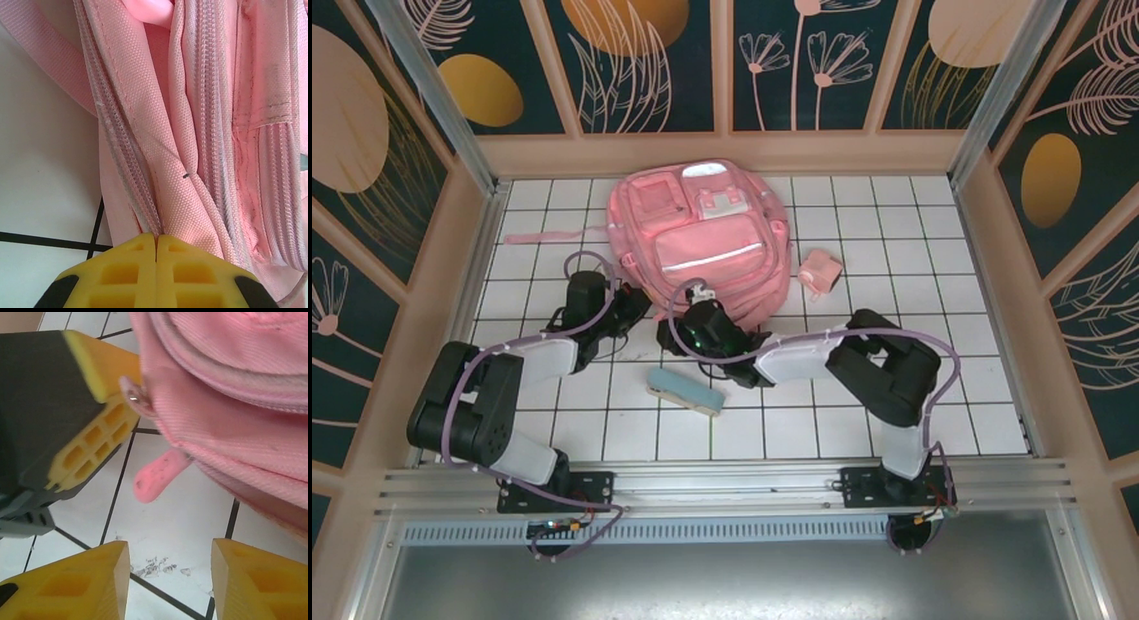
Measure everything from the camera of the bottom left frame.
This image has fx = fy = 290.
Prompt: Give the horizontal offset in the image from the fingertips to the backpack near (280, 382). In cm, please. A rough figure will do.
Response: Around 3 cm right.

